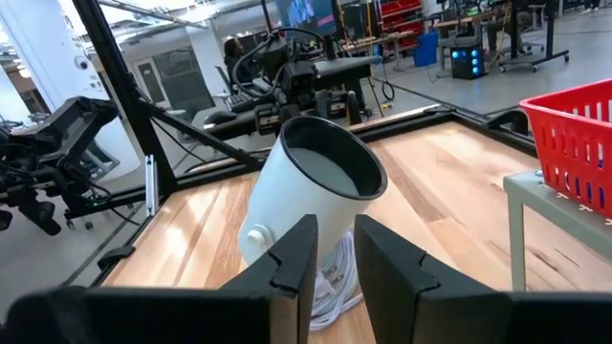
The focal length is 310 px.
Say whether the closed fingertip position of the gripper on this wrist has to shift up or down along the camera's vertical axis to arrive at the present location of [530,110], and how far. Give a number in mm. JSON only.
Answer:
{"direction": "up", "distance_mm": 56}

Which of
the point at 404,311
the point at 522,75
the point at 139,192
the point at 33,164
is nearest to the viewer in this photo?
the point at 404,311

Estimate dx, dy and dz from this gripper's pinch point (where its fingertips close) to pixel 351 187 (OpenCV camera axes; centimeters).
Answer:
(3.7, -0.4, 21.7)

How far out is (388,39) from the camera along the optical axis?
16.783 ft

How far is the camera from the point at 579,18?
202.19 inches

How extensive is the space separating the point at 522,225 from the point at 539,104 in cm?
8.8

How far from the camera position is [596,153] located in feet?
0.50

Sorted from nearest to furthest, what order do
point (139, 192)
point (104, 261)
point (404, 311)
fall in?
point (404, 311) < point (104, 261) < point (139, 192)

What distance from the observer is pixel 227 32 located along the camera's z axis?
4593 mm

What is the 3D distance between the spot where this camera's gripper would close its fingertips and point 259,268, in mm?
48

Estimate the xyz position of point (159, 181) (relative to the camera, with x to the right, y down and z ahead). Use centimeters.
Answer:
(-36.2, 1.8, 76.1)

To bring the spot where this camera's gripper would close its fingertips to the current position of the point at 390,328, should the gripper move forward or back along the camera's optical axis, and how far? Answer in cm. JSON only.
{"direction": "back", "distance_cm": 3.7}

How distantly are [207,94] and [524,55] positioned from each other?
14.408 ft

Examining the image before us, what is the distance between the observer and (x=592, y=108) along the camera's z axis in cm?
19.2

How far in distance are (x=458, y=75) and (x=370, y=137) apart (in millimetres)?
4759

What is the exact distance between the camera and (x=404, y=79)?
521.9 centimetres

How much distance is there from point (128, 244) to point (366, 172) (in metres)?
0.49

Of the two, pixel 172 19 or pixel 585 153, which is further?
pixel 172 19

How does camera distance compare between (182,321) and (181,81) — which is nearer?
(182,321)

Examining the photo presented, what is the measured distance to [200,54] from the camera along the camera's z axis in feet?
15.12

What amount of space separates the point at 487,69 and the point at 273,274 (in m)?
5.46

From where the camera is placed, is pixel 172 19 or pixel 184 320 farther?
pixel 172 19

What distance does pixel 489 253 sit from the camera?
34.6cm

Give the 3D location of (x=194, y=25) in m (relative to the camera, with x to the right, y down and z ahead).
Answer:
(-1.615, -2.145, 4.460)

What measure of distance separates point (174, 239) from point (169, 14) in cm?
484.1

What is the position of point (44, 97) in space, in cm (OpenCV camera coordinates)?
(-307.0, -88.8, 360.6)

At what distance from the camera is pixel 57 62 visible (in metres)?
3.71
